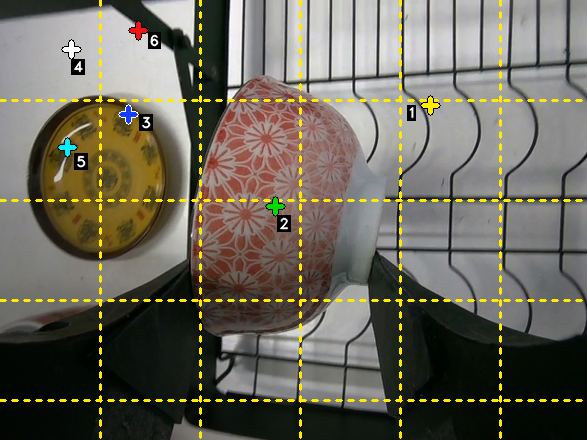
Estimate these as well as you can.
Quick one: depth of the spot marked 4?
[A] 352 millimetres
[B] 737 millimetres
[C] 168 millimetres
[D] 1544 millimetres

[A]

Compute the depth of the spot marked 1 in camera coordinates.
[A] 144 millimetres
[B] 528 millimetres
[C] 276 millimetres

[C]

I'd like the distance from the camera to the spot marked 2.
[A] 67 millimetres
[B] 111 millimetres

[B]

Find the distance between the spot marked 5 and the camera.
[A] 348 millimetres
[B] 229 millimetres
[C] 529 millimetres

[A]

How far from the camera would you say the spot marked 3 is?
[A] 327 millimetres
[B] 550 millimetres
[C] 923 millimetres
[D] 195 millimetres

[A]

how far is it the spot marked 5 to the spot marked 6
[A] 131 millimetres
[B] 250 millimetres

[A]

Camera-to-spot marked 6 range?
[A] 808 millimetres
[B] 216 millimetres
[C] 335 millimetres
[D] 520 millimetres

[C]

